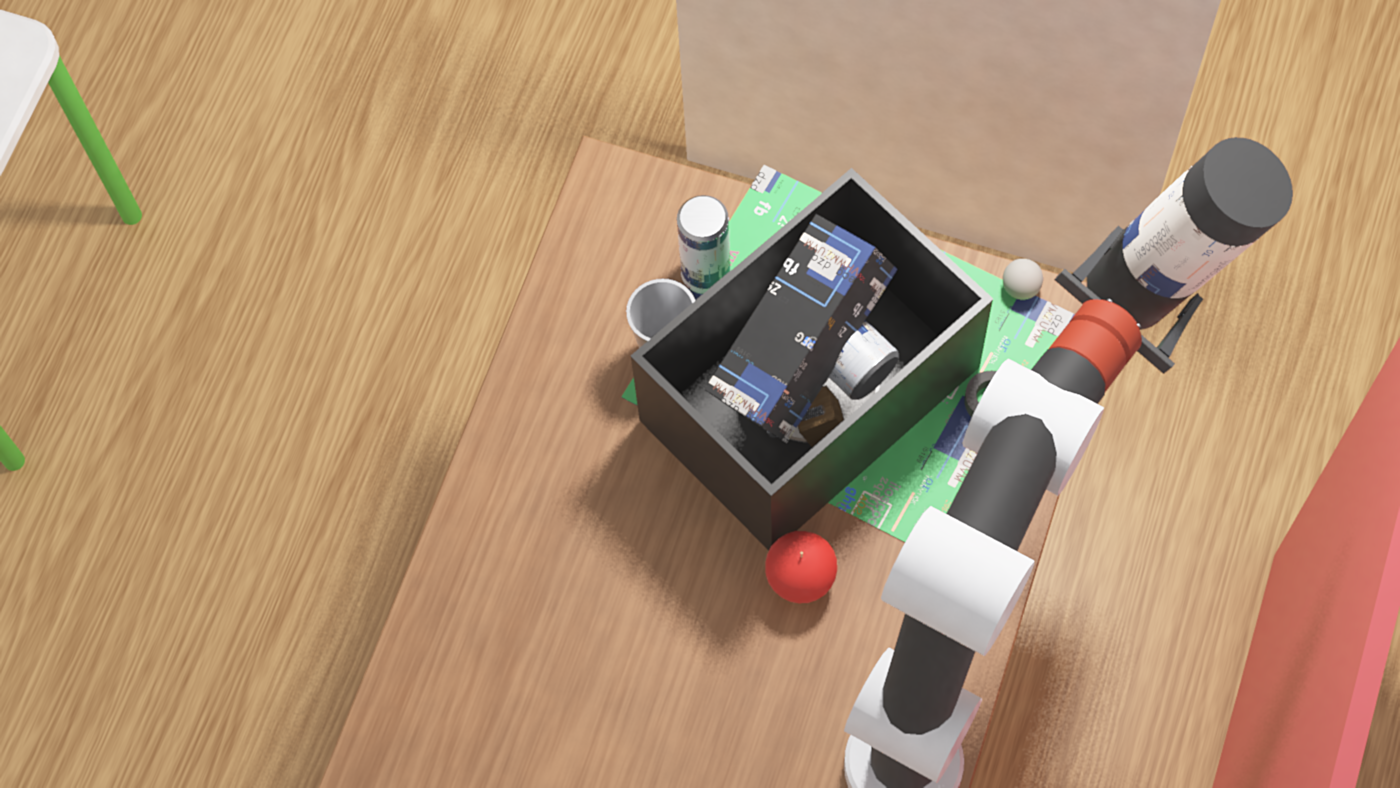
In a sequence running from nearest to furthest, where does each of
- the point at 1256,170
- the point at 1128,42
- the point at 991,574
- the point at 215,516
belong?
the point at 991,574
the point at 1256,170
the point at 1128,42
the point at 215,516

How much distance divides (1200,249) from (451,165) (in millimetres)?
1447

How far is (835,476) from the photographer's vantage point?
2471 millimetres

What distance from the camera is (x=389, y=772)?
7.974 ft

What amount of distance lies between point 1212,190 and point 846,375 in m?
0.433

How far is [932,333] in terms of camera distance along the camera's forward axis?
102.01 inches

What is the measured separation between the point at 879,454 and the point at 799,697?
0.269 metres

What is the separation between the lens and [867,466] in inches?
99.78

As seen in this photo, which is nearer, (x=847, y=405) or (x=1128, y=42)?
(x=847, y=405)

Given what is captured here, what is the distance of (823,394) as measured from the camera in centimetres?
248.2

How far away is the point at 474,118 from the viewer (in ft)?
11.245

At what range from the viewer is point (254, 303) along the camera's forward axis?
332.8 cm

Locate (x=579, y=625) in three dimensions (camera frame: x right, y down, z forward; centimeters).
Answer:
(-12.1, 23.3, 248.3)

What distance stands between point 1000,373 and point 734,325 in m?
0.441

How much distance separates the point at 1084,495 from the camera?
10.458 feet

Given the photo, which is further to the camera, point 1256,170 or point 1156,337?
point 1156,337

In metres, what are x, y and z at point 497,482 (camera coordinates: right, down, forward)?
(-0.209, 0.091, 2.545)
